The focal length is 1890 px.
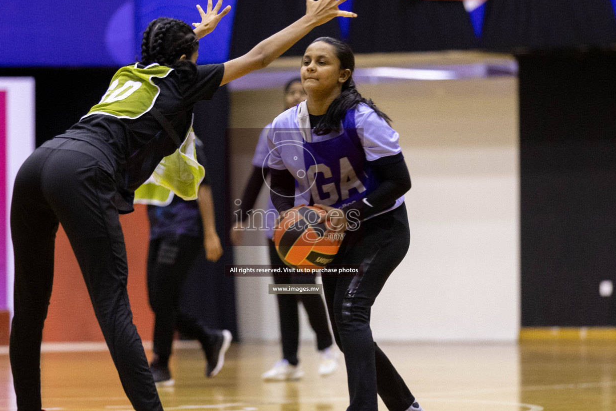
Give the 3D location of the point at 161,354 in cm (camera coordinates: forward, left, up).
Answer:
(1356, 105, -107)

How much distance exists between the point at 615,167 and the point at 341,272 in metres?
14.1

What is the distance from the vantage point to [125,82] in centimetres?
739

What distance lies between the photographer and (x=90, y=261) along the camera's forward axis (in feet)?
22.8

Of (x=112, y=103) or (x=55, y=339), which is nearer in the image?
(x=112, y=103)

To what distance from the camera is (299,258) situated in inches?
327

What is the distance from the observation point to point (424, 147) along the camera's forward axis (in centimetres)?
2240

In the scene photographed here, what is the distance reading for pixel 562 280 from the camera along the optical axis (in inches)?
861

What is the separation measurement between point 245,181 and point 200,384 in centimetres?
923

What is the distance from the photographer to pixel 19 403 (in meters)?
7.56

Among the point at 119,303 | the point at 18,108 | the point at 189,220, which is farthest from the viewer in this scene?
the point at 18,108

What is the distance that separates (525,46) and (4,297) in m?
5.93

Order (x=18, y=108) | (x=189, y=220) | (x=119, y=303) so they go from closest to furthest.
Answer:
1. (x=119, y=303)
2. (x=189, y=220)
3. (x=18, y=108)

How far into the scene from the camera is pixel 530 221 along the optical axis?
2210 cm

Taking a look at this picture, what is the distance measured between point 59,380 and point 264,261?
9.28 metres

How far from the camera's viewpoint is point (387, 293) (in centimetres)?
2263

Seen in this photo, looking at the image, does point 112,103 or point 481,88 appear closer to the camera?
point 112,103

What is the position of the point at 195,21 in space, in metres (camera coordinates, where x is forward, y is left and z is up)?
(20.75, 1.23, 2.02)

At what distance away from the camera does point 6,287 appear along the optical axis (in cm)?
1912

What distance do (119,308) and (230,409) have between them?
3826 millimetres

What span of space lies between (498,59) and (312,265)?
1352 centimetres

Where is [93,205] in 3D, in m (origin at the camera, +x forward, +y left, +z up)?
(6.91, 0.78, 0.00)

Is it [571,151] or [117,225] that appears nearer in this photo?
[117,225]
